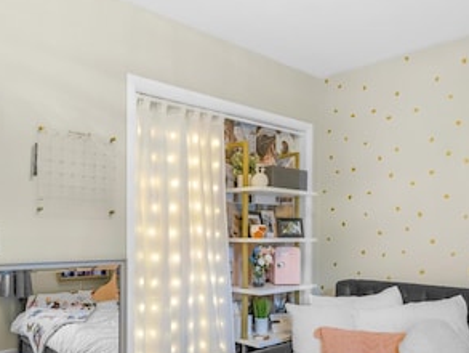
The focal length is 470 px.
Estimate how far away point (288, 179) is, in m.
3.457
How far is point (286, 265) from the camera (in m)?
3.520
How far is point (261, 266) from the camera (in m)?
3.457
